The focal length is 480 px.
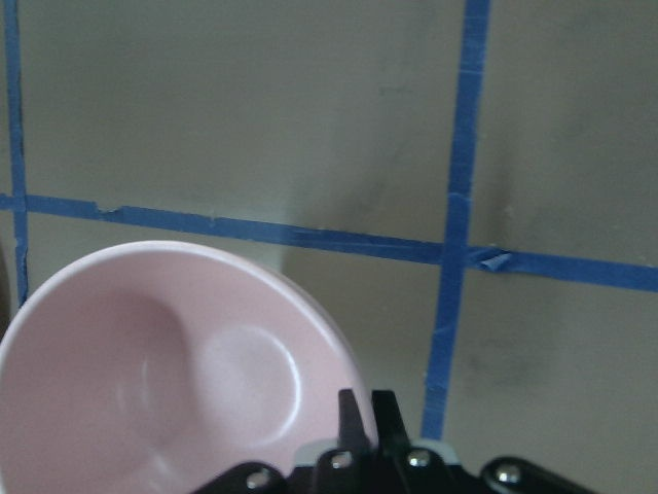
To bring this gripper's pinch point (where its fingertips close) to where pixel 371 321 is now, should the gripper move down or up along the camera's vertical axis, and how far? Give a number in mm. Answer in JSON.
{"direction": "up", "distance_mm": 24}

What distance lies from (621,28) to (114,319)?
251 mm

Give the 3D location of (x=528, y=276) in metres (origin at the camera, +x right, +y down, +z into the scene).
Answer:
(0.083, 0.012, 0.201)

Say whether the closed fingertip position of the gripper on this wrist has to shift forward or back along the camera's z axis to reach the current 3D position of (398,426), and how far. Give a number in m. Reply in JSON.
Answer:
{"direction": "back", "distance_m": 0.028}

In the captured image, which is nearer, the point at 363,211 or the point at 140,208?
the point at 363,211

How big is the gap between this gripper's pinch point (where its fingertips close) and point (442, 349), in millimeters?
69

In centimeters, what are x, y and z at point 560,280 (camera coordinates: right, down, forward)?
(9.5, 1.3, 19.7)

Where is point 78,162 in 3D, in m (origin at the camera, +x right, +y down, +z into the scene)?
(-0.136, -0.047, 0.257)

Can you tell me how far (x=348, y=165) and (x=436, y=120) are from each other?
0.139ft

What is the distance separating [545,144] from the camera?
0.626 ft

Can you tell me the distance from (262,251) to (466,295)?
9.8 cm

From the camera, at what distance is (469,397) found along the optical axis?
0.710ft

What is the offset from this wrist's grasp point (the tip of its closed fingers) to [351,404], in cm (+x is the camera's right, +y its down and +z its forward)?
(-0.6, -1.0, -1.5)

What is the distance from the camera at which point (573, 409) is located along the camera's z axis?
204 millimetres

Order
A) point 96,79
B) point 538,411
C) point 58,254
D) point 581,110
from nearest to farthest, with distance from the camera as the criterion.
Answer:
point 581,110, point 538,411, point 96,79, point 58,254

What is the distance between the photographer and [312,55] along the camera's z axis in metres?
0.211

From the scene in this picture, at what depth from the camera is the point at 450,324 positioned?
0.213 metres

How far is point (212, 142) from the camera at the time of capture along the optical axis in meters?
0.232

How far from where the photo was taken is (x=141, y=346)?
0.241 m

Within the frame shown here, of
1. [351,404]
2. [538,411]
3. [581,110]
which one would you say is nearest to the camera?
[351,404]

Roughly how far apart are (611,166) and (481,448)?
0.134m

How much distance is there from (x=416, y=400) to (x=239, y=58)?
7.08 inches

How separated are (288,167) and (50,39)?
14.8cm

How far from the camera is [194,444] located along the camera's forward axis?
0.830 feet

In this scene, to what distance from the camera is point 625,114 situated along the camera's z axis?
0.594 ft

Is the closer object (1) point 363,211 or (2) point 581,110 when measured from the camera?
(2) point 581,110
